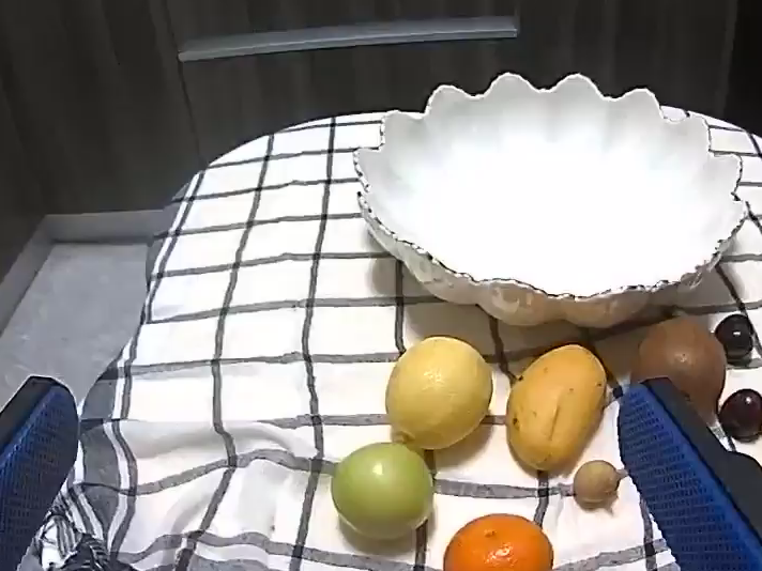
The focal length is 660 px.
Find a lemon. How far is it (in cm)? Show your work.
Pixel: (441, 383)
Edge pixels: (401, 356), (474, 429)
Span in the image = √((474 − 401)² + (429 − 356)²) = 103 px
True span ≈ 5.4 cm
Distance = focal length × true span ÷ span in the image = 660 × 5.4 ÷ 103 = 34.6 cm
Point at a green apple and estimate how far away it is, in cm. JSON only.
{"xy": [382, 489], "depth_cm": 27.6}
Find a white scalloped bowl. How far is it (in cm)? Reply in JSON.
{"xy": [530, 204], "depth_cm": 51.7}
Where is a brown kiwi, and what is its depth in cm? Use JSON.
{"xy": [679, 349], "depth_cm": 31.9}
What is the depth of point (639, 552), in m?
0.264
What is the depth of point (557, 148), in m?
0.558
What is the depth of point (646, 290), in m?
0.336
